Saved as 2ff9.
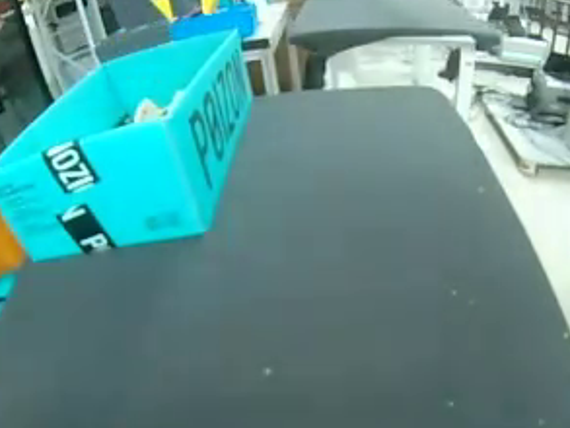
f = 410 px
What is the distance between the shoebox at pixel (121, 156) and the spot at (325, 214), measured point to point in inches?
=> 10 inches
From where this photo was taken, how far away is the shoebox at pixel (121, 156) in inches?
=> 17 inches
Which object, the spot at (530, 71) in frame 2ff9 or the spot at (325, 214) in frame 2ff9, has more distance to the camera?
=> The spot at (530, 71) in frame 2ff9
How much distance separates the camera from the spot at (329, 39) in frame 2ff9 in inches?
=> 50 inches
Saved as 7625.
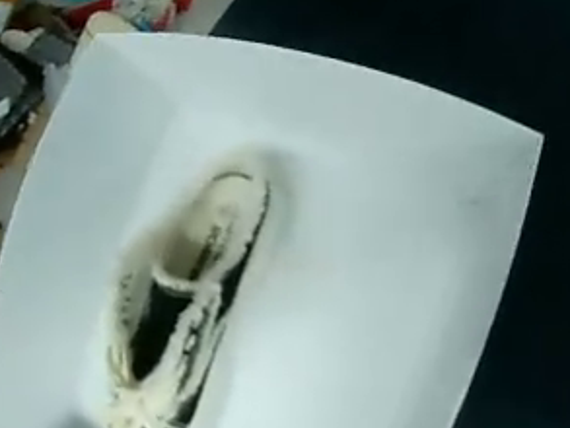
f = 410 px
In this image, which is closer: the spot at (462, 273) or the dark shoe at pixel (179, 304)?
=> The dark shoe at pixel (179, 304)
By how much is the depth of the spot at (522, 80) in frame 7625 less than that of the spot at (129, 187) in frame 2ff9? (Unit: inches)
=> 5 inches
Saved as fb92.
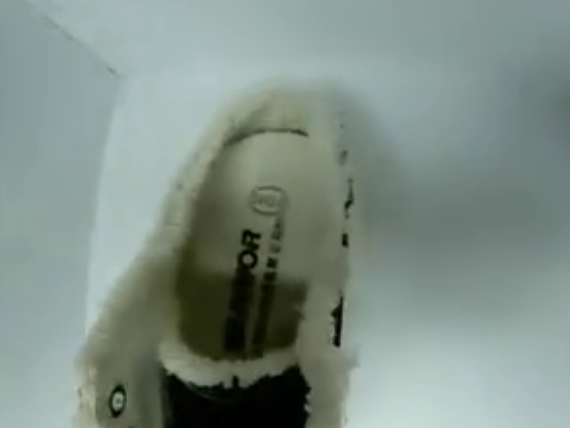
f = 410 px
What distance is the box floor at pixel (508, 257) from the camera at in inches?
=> 7 inches
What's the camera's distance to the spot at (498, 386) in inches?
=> 6 inches
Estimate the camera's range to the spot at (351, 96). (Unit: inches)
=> 8 inches
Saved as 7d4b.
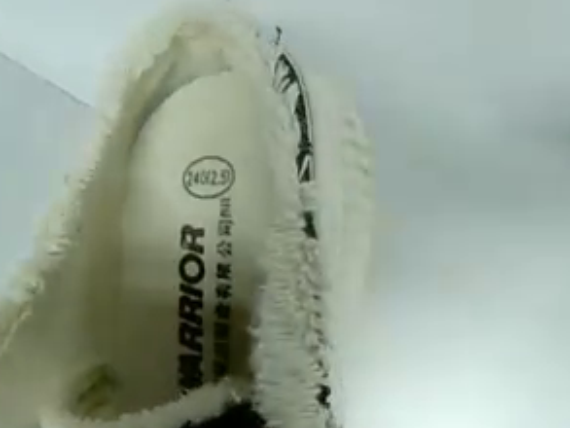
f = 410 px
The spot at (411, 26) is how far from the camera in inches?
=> 6 inches
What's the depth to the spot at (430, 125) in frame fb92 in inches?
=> 8 inches
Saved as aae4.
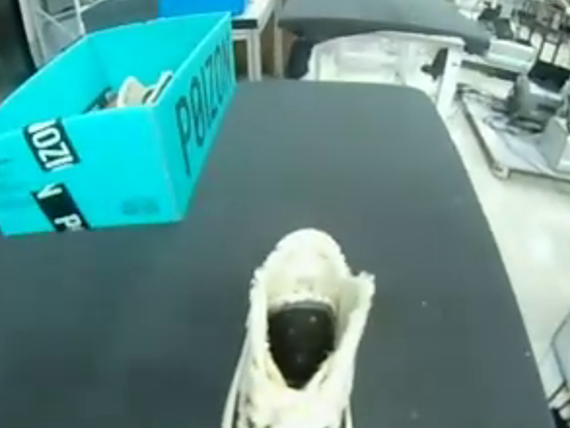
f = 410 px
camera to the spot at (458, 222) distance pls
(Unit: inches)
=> 19 inches
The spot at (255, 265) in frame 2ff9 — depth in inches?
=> 17 inches
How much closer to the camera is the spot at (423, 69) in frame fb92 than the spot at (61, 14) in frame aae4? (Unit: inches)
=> 101 inches
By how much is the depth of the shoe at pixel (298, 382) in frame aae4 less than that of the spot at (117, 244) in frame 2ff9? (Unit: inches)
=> 9 inches
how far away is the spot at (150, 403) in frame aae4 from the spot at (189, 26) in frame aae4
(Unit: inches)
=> 25 inches
